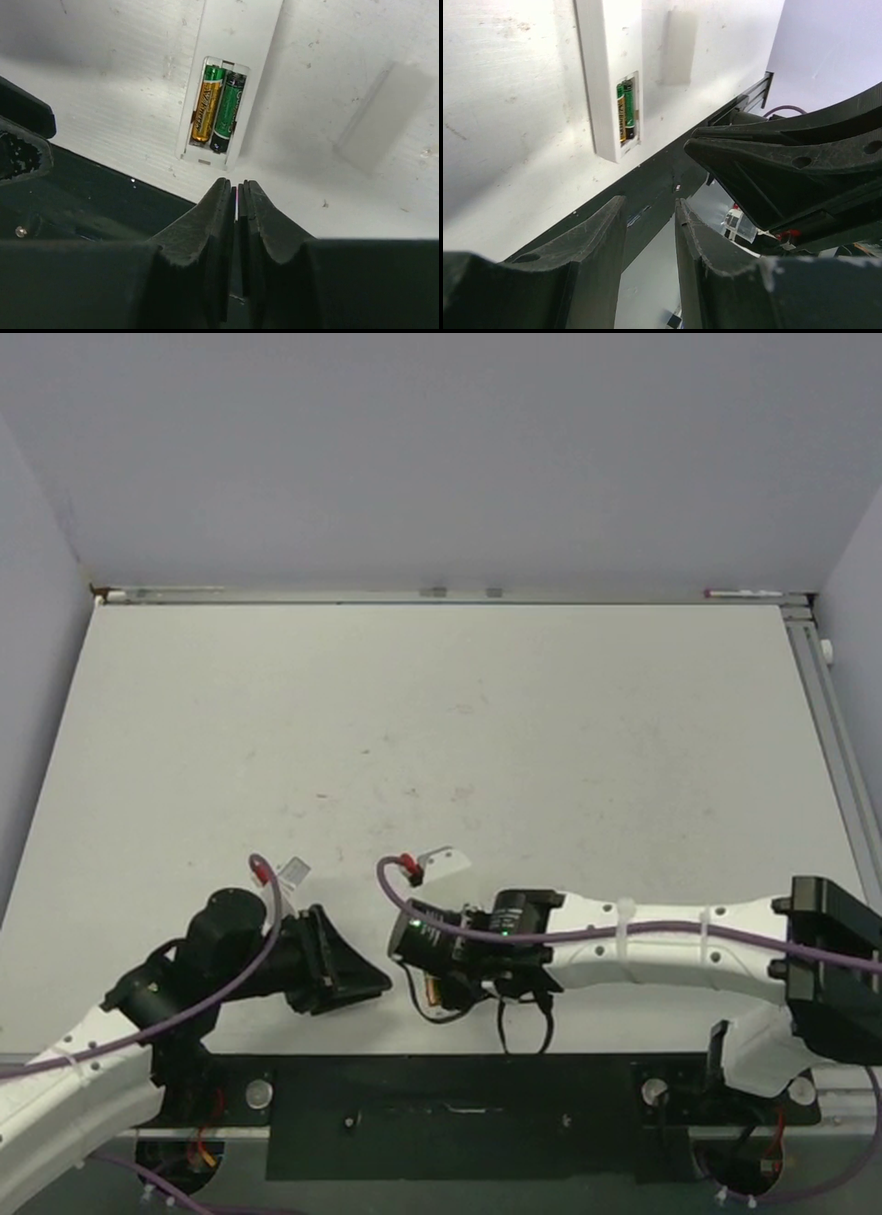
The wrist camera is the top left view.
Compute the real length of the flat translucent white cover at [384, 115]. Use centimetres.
6.6 centimetres.
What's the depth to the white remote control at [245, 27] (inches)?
It's roughly 6.2 inches from the lens.
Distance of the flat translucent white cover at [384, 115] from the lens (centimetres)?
Around 19.1 centimetres.
